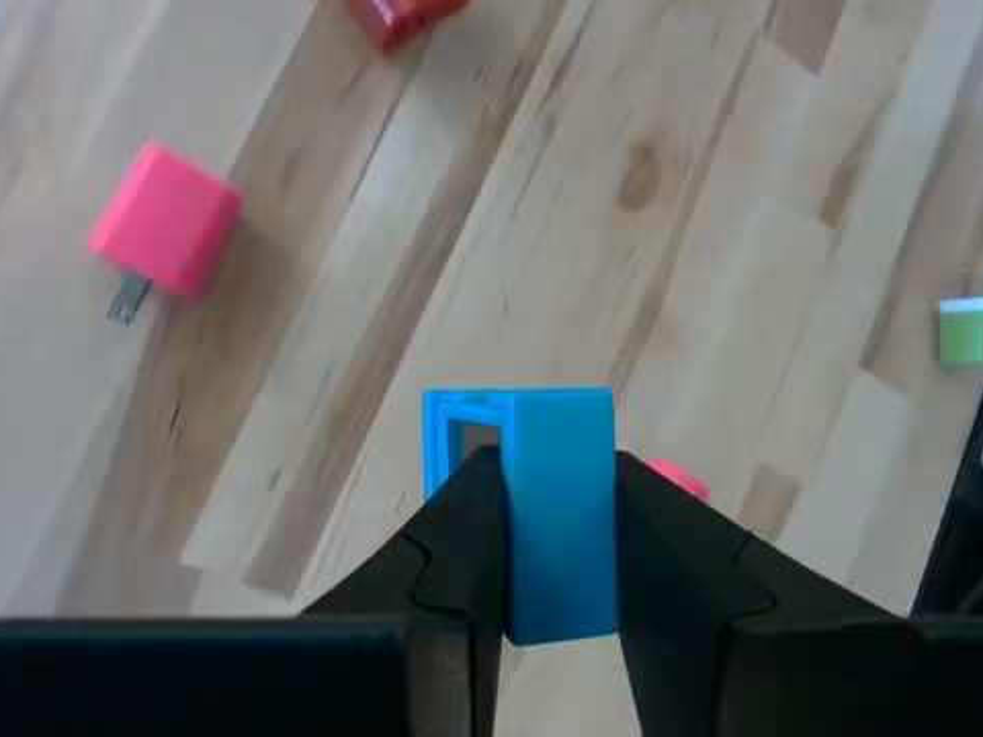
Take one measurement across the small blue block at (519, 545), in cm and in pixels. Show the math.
True span ≈ 3.4 cm
Edges: (518, 390), (521, 646)
Span in the image = √((521 - 518)² + (646 - 390)²) = 256 px
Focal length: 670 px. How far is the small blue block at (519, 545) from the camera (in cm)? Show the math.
Distance from the camera = focal length · true span / span in the image = 670 · 3.4 / 256 = 8.9 cm
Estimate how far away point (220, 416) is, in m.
0.245
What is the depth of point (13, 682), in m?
0.035
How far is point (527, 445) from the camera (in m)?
0.089
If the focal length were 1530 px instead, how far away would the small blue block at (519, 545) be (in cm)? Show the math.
Distance from the camera = focal length · true span / span in the image = 1530 · 3.4 / 256 = 20.3 cm
